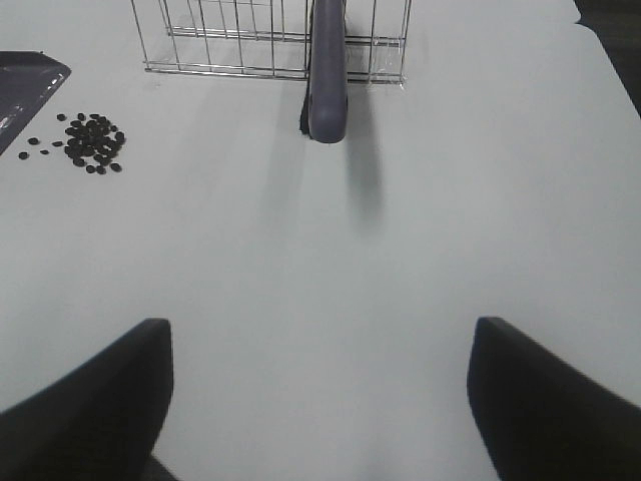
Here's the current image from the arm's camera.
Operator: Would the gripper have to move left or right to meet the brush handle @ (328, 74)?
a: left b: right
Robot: b
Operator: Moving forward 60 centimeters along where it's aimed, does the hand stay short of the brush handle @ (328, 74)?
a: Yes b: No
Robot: b
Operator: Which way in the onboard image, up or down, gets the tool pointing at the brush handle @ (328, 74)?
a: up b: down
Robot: a
